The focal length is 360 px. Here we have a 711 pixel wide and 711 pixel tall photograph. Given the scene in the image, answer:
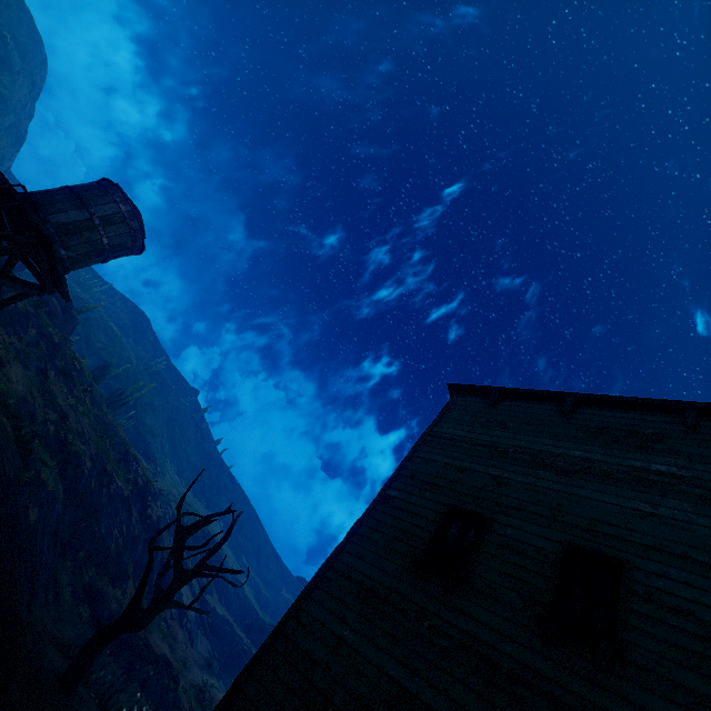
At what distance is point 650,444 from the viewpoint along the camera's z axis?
6895mm

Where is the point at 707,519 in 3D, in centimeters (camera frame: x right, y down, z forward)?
(535, 249, 541)

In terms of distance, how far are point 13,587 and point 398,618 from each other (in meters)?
11.0

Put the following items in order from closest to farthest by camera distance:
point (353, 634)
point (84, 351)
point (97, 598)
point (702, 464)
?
point (353, 634), point (702, 464), point (97, 598), point (84, 351)

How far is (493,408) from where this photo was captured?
9.43 m

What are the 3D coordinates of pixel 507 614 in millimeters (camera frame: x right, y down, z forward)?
(2171, 3714, 5090)

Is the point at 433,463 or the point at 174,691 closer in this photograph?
the point at 433,463

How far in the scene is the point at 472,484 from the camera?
24.2 feet

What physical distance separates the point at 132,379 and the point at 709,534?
208 feet

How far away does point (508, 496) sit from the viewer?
6867 millimetres

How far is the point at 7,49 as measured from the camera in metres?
56.7

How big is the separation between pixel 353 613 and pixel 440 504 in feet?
8.30

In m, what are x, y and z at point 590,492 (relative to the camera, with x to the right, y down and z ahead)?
(4.23, 2.47, 6.40)

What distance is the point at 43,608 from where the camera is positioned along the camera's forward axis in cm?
1348

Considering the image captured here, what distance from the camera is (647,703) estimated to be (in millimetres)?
3918

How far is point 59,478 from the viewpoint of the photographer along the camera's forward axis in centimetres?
1777

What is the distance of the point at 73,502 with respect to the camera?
18.5 meters

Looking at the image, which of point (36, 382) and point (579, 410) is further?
point (36, 382)

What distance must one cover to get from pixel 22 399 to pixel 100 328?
44243 mm

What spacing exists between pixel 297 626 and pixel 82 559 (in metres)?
18.8

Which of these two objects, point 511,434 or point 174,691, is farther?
point 174,691

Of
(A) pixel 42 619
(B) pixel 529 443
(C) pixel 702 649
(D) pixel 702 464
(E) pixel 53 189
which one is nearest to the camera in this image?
(C) pixel 702 649

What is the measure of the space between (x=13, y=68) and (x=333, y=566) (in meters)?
92.6
